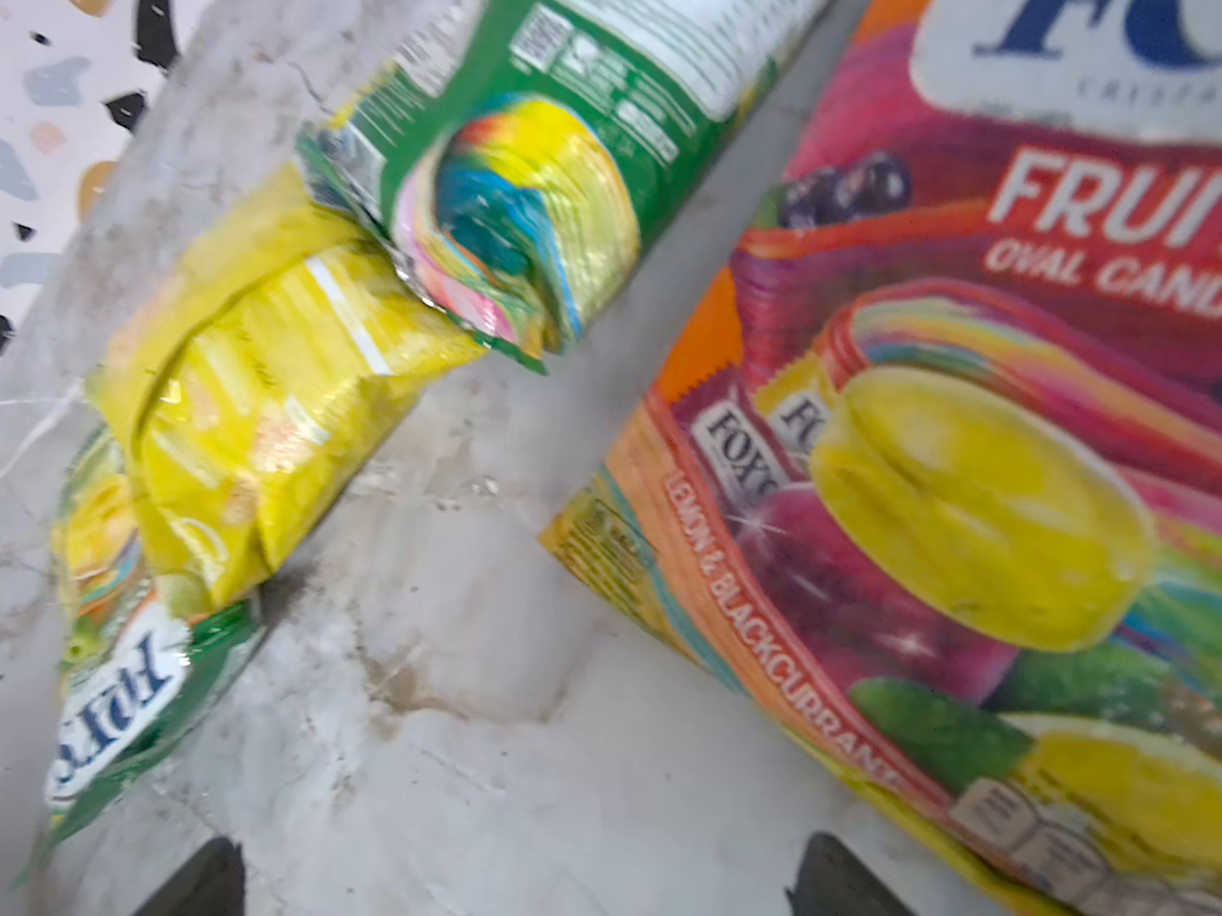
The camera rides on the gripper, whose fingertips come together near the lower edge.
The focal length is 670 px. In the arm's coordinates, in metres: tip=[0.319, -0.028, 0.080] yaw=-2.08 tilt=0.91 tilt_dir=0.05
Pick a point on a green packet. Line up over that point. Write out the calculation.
Green packet: at (121, 695)
Spot straight below the gripper: (694, 810)
Offset right in the image ≈ -0.193 m
Offset up in the image ≈ 0.020 m
Image right, in the arm's axes = (cos(yaw), sin(yaw)) = (cos(-2.08), sin(-2.08)) = (-0.487, -0.873)
Image up, in the arm's axes = (-sin(yaw), cos(yaw)) = (0.873, -0.487)
Move = offset right × image right + offset up × image up = -0.193 × (-0.487, -0.873) + 0.020 × (0.873, -0.487) = (0.111, 0.159) m
Target = tip + move = (0.319, -0.028) + (0.111, 0.159) = (0.430, 0.131) m
Distance to move = √(0.111² + 0.159²) = 0.194 m
Lined up already (within 0.02 m)? 0.194 ≥ 0.02, so no
